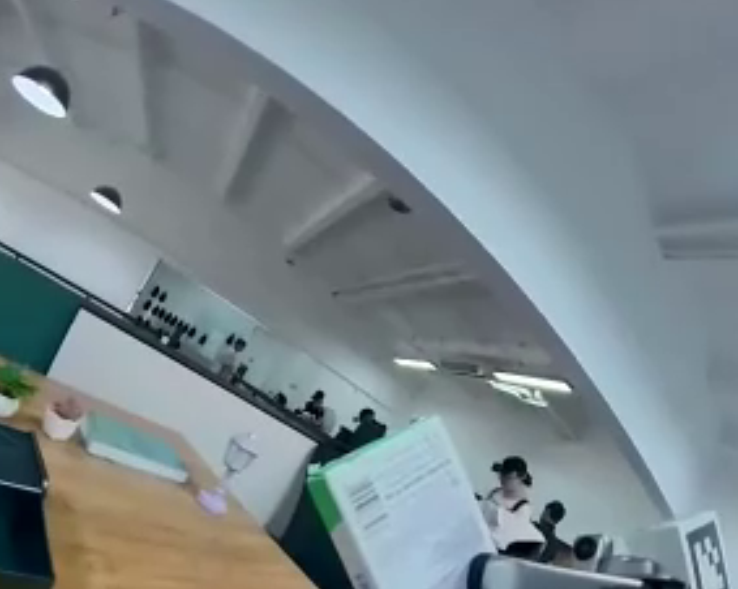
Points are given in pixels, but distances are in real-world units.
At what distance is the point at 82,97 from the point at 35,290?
16.208 feet

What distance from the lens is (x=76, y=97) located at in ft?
14.283

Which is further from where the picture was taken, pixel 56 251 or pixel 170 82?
pixel 56 251

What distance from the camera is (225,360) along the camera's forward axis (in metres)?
6.568

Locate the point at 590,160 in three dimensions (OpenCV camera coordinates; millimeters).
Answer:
(1350, -872, 2436)

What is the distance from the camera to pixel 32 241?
4.701m

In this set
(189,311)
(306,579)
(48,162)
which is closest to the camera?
(306,579)

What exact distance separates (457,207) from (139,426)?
158.8cm

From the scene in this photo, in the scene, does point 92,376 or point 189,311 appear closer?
point 92,376

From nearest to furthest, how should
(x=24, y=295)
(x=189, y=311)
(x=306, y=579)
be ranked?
(x=306, y=579) → (x=24, y=295) → (x=189, y=311)

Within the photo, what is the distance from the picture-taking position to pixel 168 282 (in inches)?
249.92

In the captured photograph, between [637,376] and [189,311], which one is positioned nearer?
[637,376]

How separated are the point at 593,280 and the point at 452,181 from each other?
3.802 ft

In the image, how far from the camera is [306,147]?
4197mm

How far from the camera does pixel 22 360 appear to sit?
94.4 centimetres

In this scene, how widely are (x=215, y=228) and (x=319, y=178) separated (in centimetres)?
228.0

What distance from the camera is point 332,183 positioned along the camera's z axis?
4.574 meters

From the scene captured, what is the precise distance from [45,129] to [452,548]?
22.560 ft

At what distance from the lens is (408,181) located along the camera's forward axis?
1836 mm

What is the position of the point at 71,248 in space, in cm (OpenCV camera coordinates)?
(-428.2, -96.0, 500.9)

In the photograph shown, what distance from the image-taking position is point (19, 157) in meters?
4.481

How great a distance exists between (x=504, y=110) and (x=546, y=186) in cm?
45.2

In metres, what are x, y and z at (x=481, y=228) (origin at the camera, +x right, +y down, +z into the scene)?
(0.522, -0.320, 1.936)
